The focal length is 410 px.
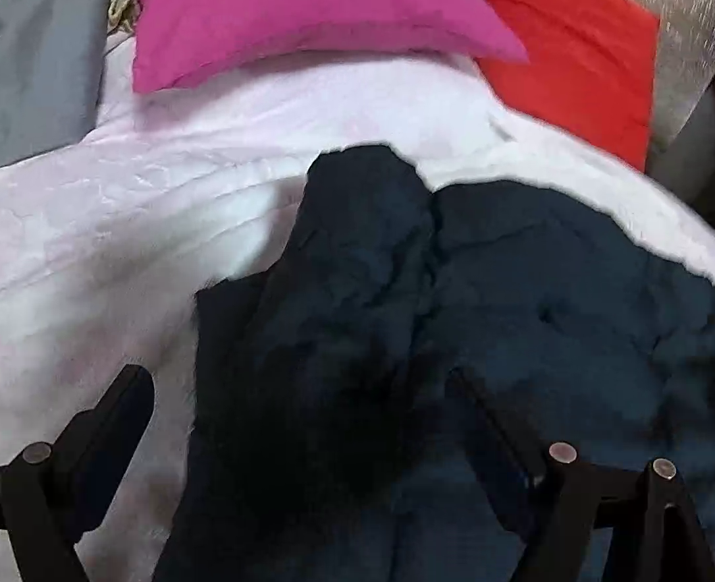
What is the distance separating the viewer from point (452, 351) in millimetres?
182

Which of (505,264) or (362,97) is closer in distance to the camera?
(505,264)

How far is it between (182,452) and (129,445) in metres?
0.113

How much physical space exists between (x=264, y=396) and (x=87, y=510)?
0.300ft

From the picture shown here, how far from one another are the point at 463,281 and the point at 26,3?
1.579 feet

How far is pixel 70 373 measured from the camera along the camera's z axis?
182 millimetres

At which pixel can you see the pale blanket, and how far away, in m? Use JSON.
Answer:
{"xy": [0, 302], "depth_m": 0.182}

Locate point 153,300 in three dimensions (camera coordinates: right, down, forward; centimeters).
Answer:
(-12.4, 0.7, 22.5)

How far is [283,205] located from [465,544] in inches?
10.11

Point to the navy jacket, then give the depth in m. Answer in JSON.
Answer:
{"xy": [494, 335], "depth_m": 0.189}

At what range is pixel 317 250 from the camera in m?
0.201

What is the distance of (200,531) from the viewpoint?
11.5cm

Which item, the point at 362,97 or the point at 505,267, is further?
the point at 362,97

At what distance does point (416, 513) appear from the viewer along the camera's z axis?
0.424 ft

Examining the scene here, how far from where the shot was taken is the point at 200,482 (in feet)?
0.430

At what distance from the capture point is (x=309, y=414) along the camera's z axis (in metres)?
0.146

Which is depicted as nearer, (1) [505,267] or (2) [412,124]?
(1) [505,267]

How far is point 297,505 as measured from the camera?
0.125 m

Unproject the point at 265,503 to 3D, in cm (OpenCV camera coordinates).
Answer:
(-2.9, 7.5, 12.4)
